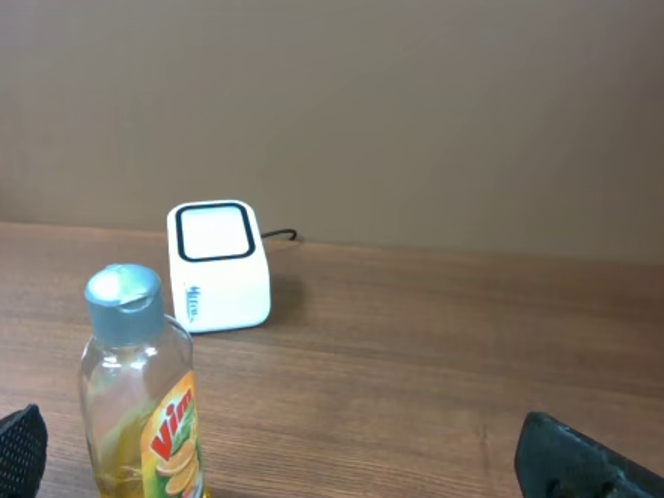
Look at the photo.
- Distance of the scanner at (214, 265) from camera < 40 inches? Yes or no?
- Yes
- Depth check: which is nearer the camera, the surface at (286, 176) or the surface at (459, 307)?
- The surface at (459, 307)
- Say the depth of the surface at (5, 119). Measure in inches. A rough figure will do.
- About 24 inches
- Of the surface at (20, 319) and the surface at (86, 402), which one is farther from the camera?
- The surface at (20, 319)
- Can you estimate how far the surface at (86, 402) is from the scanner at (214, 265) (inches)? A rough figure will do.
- About 9 inches
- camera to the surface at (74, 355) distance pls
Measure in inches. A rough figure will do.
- About 16 inches
